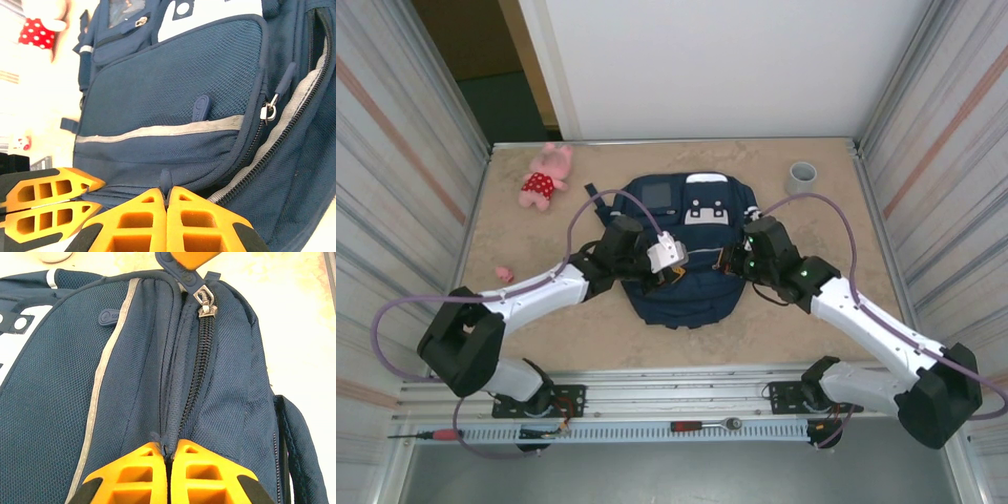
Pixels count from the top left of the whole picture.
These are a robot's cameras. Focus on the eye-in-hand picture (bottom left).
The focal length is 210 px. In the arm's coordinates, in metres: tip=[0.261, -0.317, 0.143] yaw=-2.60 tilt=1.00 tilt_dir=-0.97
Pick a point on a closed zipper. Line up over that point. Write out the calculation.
Closed zipper: at (202, 357)
Where the gripper would land: (167, 451)
Offset right in the picture ≈ 0.019 m
Offset up in the picture ≈ 0.043 m
Picture right, in the arm's axes = (cos(yaw), sin(yaw)) = (cos(-2.60), sin(-2.60)) = (-0.857, -0.516)
Picture up, in the arm's axes = (-sin(yaw), cos(yaw)) = (0.516, -0.857)
Move = offset right · picture right + offset up · picture up = 0.019 · (-0.857, -0.516) + 0.043 · (0.516, -0.857) = (0.006, -0.047) m
Target = tip + move = (0.261, -0.317) + (0.006, -0.047) = (0.267, -0.364) m
Distance to move = √(0.006² + (-0.047)²) = 0.047 m
Lined up before the move (within 0.02 m)? 0.047 ≥ 0.02, so no
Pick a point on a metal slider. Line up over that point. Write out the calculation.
Metal slider: at (206, 302)
Where the gripper would land: (167, 451)
Offset right in the picture ≈ 0.021 m
Offset up in the picture ≈ 0.072 m
Picture right, in the arm's axes = (cos(yaw), sin(yaw)) = (cos(-2.60), sin(-2.60)) = (-0.857, -0.516)
Picture up, in the arm's axes = (-sin(yaw), cos(yaw)) = (0.516, -0.857)
Move = offset right · picture right + offset up · picture up = 0.021 · (-0.857, -0.516) + 0.072 · (0.516, -0.857) = (0.019, -0.073) m
Target = tip + move = (0.261, -0.317) + (0.019, -0.073) = (0.280, -0.390) m
Distance to move = √(0.019² + (-0.073)²) = 0.075 m
Lined up before the move (within 0.02 m)? 0.075 ≥ 0.02, so no
